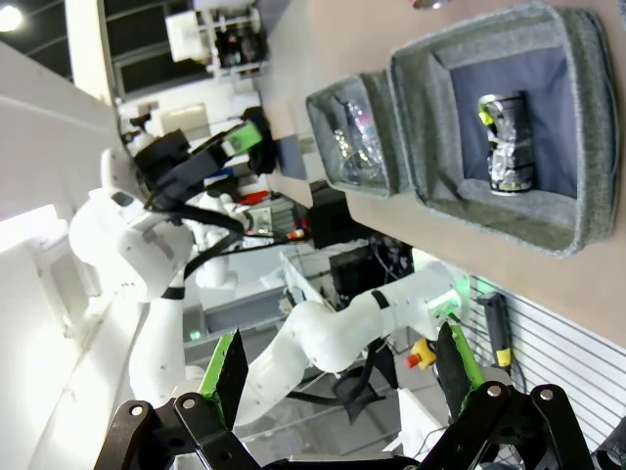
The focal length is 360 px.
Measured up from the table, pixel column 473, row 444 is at 12 inches.
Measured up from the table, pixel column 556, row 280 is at 0 inches.
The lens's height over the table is 13 inches.
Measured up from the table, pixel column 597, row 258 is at 0 inches.
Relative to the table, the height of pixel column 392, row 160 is 2 inches.
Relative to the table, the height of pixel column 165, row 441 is 15 inches.
